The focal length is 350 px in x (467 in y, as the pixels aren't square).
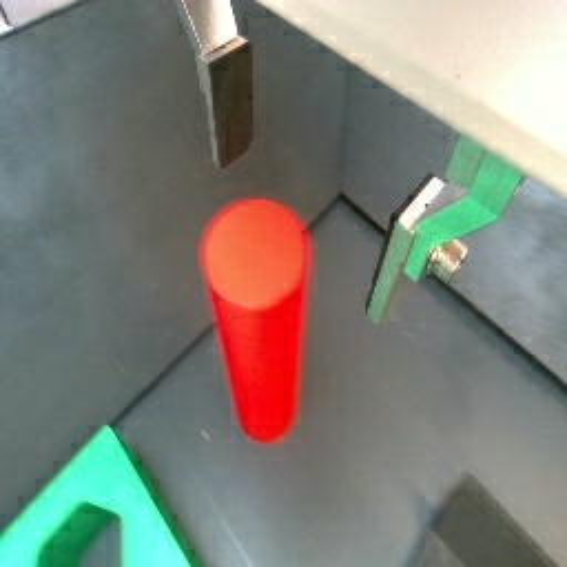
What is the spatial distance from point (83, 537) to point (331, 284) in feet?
0.815

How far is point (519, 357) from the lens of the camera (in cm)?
30.4

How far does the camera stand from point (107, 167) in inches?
10.24

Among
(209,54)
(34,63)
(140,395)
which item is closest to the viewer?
(209,54)

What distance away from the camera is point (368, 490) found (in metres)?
0.257

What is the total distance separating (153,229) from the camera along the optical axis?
0.919 ft

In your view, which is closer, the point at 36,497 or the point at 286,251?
the point at 286,251

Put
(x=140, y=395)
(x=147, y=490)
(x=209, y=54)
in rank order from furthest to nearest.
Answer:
(x=140, y=395) > (x=147, y=490) > (x=209, y=54)

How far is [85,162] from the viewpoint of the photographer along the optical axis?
0.828ft

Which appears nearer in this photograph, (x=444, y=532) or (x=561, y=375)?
(x=444, y=532)

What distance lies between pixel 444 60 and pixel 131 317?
0.261 m

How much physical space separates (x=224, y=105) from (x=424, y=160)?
0.809ft

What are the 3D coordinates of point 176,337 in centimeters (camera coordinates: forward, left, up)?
(29.4, 8.5, -3.3)

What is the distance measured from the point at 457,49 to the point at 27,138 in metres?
0.269

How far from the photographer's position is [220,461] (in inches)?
10.51

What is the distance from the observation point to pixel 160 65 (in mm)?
276

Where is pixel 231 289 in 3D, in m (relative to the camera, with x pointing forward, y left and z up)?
(0.155, 0.020, -0.001)

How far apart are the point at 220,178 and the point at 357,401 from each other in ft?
0.611

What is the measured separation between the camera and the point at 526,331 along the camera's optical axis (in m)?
0.296

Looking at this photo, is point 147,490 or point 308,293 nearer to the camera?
point 147,490

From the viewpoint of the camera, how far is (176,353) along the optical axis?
0.967ft

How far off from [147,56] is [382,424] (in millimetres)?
288

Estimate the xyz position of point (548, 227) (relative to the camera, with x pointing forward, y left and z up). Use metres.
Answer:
(0.287, -0.227, 0.037)
